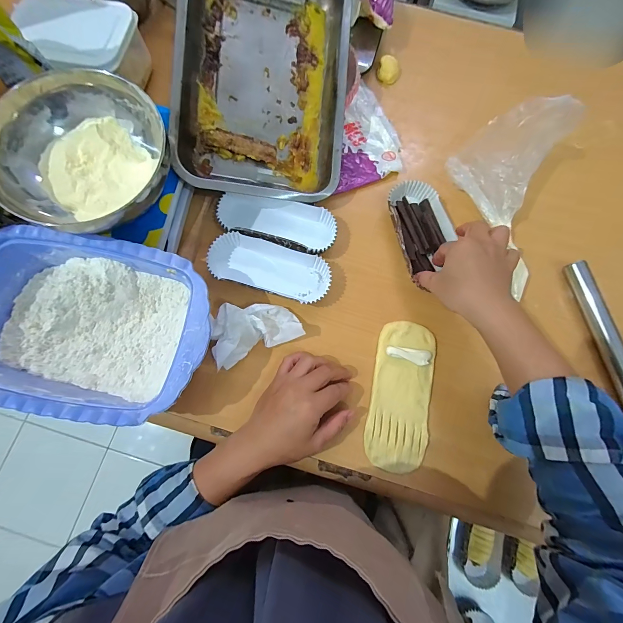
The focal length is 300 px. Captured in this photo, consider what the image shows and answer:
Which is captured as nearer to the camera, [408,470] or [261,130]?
[408,470]

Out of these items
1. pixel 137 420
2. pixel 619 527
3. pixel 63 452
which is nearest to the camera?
pixel 619 527

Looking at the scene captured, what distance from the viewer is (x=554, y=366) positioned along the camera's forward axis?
25.2 centimetres

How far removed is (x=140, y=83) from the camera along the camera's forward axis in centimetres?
42.0

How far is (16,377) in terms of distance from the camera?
32.0cm

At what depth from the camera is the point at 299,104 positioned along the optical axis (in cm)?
41.0

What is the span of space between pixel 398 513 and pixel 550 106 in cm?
55.9

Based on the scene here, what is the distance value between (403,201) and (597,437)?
316 mm

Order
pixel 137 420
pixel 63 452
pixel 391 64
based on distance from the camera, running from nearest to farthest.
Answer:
pixel 137 420 < pixel 391 64 < pixel 63 452

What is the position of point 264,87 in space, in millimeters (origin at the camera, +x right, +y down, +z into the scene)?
(-62, -296, 402)

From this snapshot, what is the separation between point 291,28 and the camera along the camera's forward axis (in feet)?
1.340

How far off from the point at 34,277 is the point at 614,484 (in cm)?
57.5

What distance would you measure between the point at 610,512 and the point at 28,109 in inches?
23.56

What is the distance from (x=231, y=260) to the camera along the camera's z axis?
39.3 cm

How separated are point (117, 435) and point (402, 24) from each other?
1.287m

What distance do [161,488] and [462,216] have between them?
49.6cm

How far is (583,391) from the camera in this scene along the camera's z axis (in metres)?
0.237

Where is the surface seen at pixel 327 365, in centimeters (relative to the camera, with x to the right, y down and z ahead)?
(1.8, 6.0, 33.4)

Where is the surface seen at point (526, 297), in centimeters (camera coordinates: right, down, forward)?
(27.9, -1.8, 39.5)

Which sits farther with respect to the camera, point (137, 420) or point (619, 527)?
point (137, 420)

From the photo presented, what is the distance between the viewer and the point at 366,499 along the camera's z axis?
15.84 inches

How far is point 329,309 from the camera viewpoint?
383 millimetres

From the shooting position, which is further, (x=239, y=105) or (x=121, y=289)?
(x=239, y=105)
